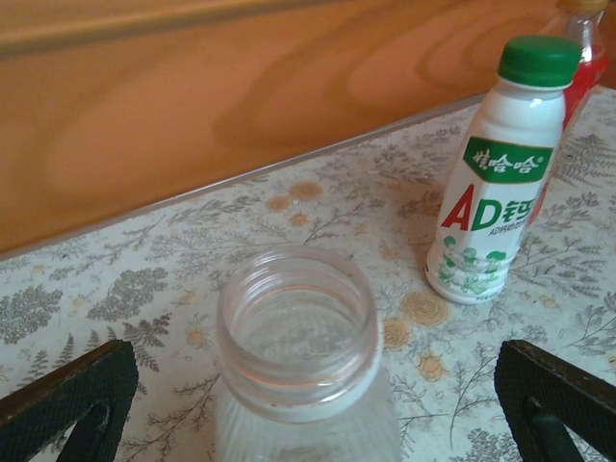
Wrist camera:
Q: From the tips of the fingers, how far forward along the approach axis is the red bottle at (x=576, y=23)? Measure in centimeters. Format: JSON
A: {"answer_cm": 23.6}
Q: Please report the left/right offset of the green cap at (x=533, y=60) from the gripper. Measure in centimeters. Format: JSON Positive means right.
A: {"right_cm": 11.9}
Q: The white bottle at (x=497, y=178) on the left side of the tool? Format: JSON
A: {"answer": false}
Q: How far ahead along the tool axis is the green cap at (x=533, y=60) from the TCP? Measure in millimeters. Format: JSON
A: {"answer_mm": 153}
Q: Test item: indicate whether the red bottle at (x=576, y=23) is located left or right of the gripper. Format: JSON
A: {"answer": "right"}
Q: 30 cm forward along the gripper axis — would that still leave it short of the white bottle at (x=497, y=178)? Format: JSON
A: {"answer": false}
